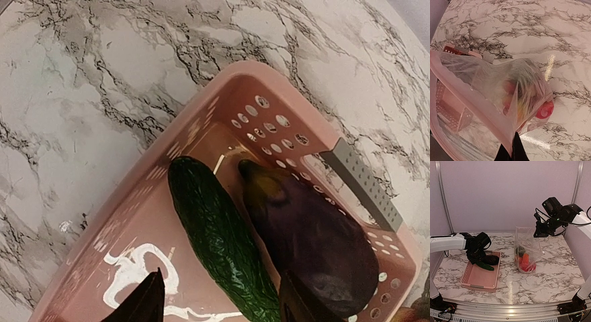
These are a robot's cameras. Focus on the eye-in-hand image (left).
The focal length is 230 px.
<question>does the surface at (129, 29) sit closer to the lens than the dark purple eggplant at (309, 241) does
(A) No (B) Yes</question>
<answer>(A)</answer>
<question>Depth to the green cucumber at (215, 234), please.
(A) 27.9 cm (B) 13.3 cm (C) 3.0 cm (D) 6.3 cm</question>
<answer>(B)</answer>
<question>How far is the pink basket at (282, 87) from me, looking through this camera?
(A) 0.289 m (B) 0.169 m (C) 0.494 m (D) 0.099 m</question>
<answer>(D)</answer>
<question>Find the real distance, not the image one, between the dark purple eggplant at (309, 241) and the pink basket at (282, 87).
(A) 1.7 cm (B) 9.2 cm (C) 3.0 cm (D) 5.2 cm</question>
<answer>(B)</answer>
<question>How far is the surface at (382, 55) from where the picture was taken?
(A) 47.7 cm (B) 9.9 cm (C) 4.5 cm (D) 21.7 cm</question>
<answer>(D)</answer>
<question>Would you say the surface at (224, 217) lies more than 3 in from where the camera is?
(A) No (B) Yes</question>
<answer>(B)</answer>
